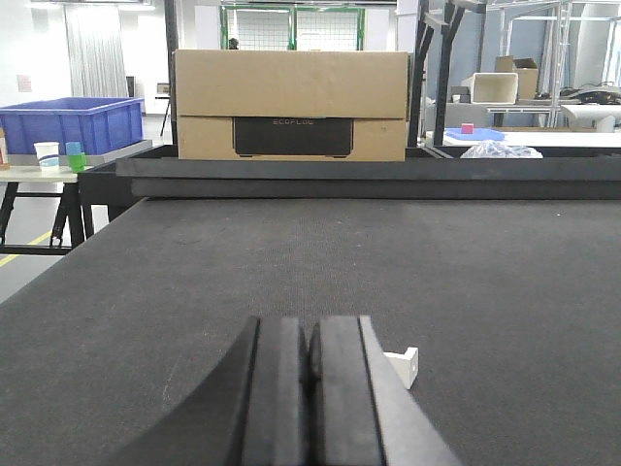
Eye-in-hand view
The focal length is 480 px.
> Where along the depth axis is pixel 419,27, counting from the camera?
179.5 cm
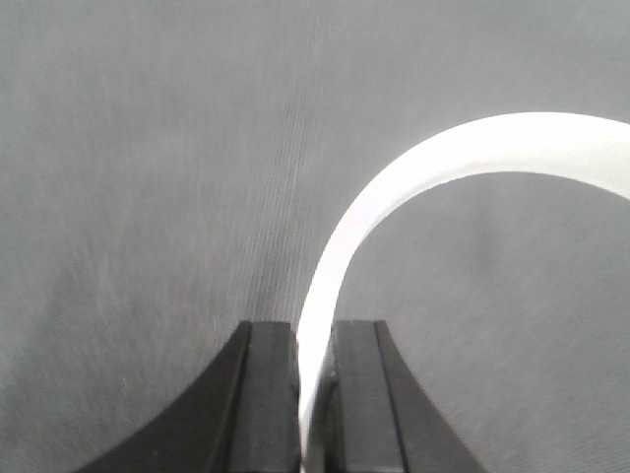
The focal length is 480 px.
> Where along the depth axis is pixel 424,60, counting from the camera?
37.5 cm
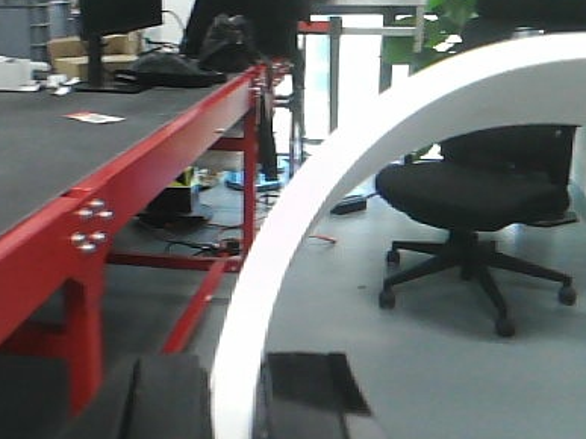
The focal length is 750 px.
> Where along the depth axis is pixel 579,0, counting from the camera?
261.7 cm
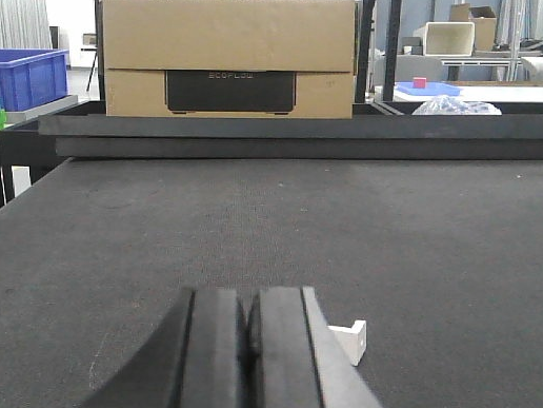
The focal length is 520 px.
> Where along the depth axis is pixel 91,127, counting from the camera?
89.9 cm
